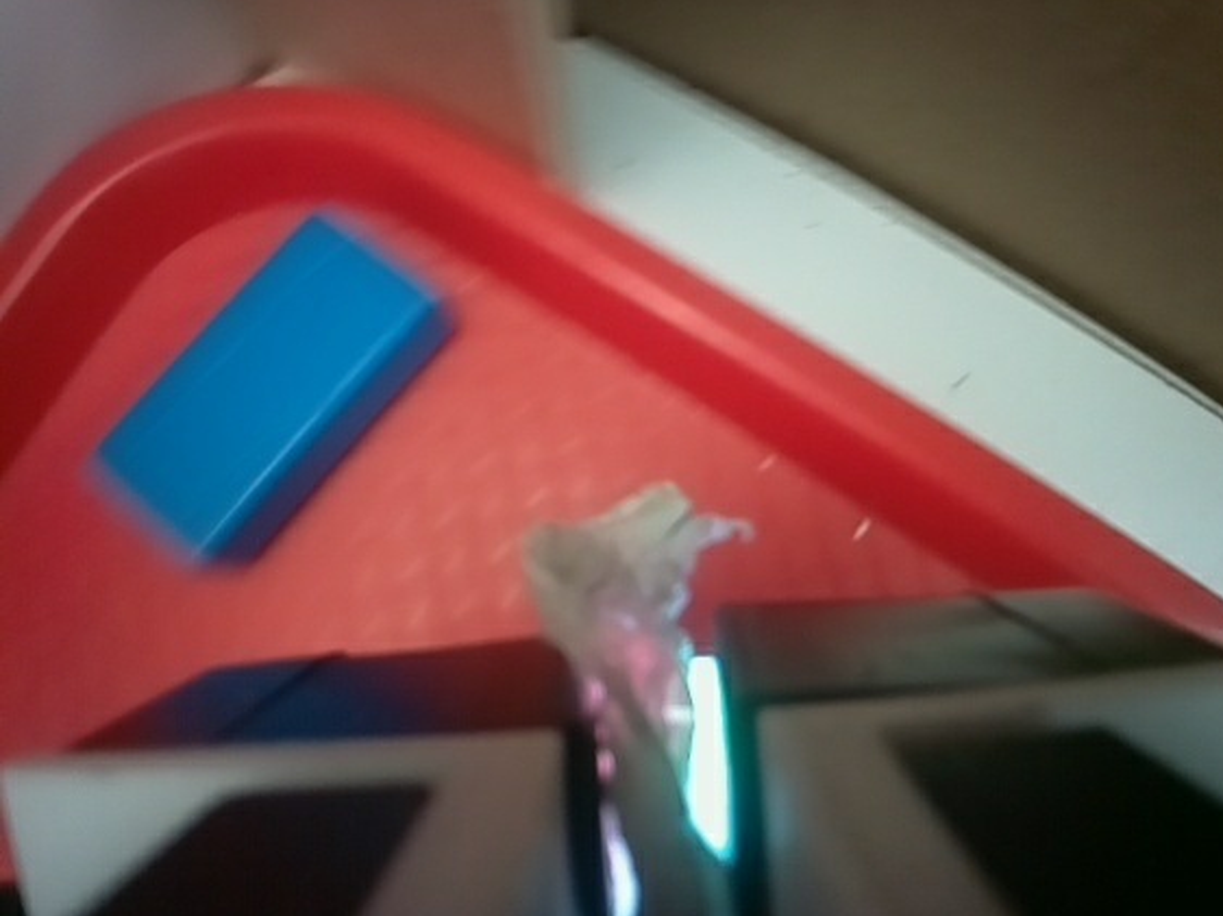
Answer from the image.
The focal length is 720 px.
The width across the blue block works out to three centimetres.
The real-world length of the blue block comes to approximately six centimetres.
From the red tray @ (597, 377) to the blue block @ (331, 329) it is five centimetres.
